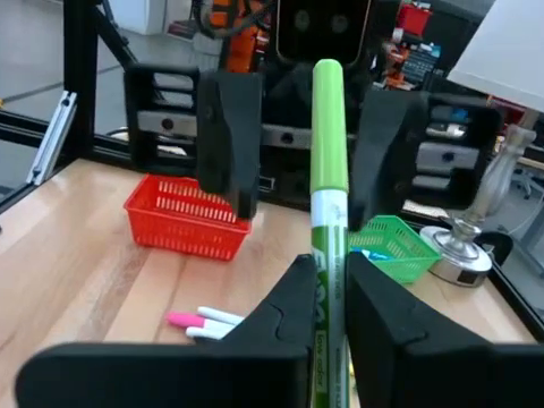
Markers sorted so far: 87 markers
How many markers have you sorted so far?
I have sorted 87 markers so far.

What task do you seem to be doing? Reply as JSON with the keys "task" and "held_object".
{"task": "picking up and moving markers", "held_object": "green marker"}

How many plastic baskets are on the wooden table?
Two baskets

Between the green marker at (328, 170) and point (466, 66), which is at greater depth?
point (466, 66)

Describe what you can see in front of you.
A marker is held upright between my dark gripper fingers, above a light wooden tabletop. Plastic baskets and a few loose markers are on the table. Behind them are black robot hardware and a cluttered workspace.

